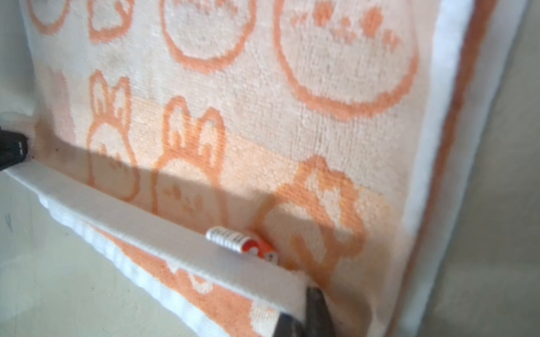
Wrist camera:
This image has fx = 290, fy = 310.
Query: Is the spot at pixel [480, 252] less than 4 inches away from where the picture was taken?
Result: Yep
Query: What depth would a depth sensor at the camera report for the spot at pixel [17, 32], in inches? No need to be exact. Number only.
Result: 9
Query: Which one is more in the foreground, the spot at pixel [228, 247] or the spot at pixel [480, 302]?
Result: spot at pixel [480, 302]
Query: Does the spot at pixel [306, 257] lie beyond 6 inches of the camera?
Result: Nope
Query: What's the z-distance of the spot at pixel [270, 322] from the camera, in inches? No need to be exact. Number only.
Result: 5
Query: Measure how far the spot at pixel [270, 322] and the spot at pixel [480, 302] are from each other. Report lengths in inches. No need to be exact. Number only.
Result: 3
